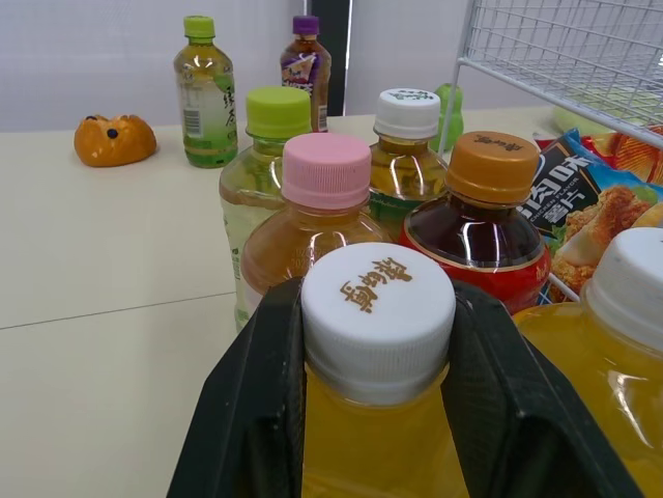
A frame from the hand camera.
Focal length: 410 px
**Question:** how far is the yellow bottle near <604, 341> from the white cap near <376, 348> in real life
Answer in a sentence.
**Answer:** The distance separating the white cap near <376, 348> and the yellow bottle near <604, 341> is roughly 6.0 centimeters.

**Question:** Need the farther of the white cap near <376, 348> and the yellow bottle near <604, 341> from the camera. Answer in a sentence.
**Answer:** When the white cap near <376, 348> and the yellow bottle near <604, 341> are compared by camera distance, the farther is the yellow bottle.

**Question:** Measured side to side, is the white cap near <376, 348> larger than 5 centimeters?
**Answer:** no

